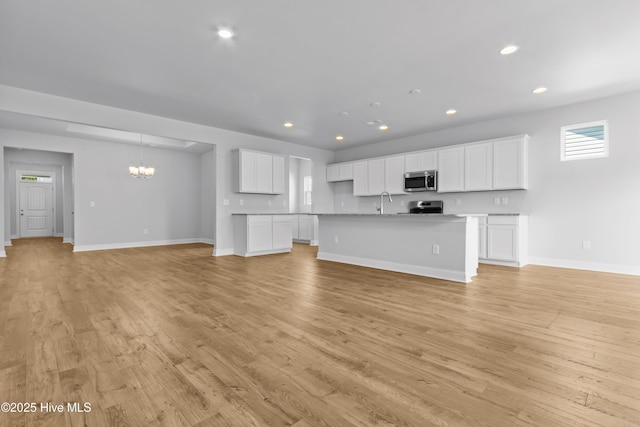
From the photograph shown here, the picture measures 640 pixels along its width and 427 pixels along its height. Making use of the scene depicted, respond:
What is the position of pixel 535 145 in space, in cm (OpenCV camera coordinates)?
(383, -121, 536)

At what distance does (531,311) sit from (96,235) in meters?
8.79

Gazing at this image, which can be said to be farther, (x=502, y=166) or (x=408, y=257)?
(x=502, y=166)

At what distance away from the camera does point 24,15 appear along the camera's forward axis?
2711mm

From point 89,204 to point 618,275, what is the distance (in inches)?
414

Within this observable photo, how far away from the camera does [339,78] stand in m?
4.03

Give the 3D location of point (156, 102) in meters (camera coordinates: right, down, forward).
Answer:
(-2.63, -1.79, 4.86)

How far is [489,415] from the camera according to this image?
1386mm

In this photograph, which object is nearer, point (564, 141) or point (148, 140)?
point (564, 141)

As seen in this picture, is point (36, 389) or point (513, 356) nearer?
point (36, 389)

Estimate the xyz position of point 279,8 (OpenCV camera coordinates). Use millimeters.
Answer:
(-354, -1791, 2637)

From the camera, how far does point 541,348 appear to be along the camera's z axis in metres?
2.08

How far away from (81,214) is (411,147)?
8015mm

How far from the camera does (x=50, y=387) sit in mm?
1596

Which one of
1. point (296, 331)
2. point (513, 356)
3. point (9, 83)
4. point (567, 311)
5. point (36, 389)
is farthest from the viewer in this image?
point (9, 83)

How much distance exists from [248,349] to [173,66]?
3403mm

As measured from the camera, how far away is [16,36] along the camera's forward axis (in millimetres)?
3035

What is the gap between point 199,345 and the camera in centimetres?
210

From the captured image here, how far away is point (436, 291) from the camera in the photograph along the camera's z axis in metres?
3.53

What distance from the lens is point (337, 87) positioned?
4.33 meters

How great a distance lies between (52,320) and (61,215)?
1022 cm

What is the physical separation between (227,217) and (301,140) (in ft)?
8.75

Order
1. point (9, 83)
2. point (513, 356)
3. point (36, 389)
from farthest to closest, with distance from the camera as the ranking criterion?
point (9, 83) > point (513, 356) > point (36, 389)
